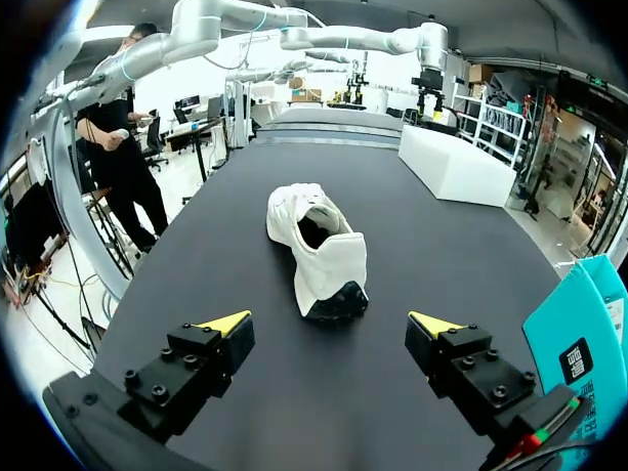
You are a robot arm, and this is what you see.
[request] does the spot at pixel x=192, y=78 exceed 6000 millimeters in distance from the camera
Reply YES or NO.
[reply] NO.
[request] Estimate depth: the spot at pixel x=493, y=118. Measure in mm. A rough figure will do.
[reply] 2260
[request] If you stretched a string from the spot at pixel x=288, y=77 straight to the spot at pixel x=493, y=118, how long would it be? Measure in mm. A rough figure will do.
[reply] 3394
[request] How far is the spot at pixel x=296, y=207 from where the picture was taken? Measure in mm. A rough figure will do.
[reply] 270
